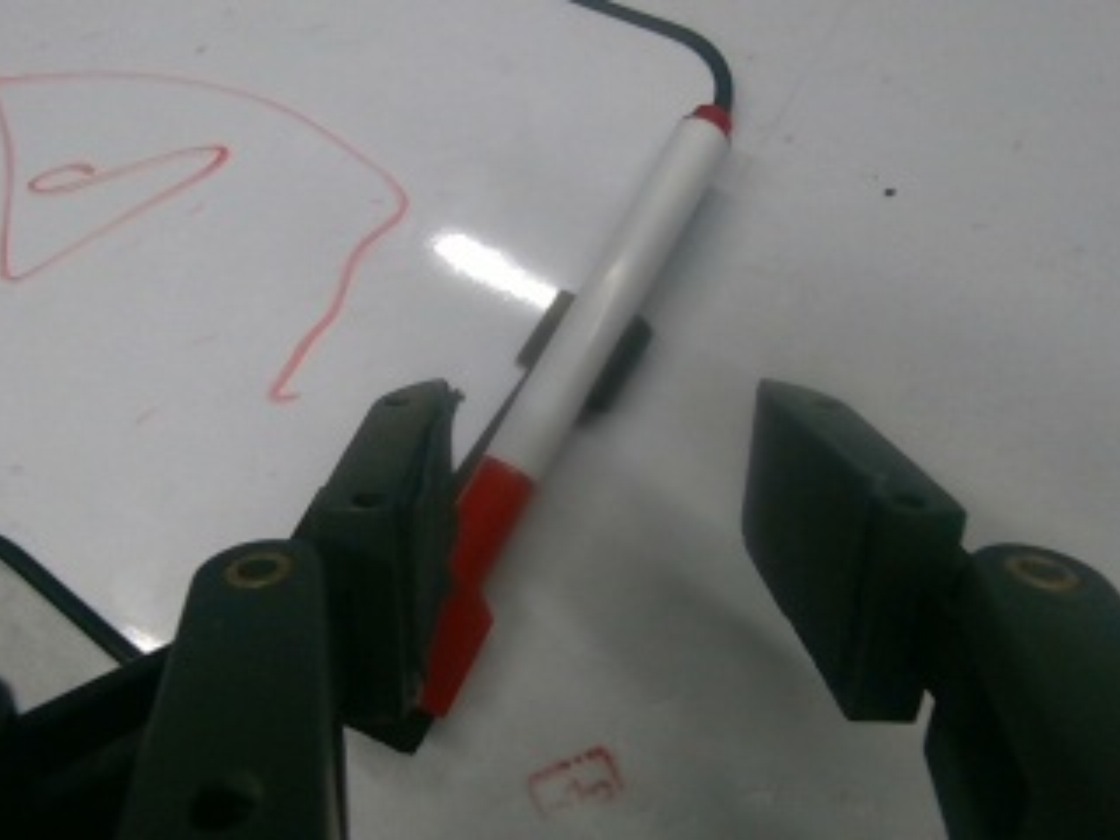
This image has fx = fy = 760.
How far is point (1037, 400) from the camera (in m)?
0.124
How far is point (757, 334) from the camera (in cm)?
13.6
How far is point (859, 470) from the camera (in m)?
0.076
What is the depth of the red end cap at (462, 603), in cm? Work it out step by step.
Physical size ≈ 4.0 cm
Endpoints: (431, 710), (504, 462)
Size in the image = √((504 − 431)² + (710 − 462)²) = 259 px
Depth = focal length × physical size ÷ size in the image = 760 × 4.0 ÷ 259 = 11.7 cm
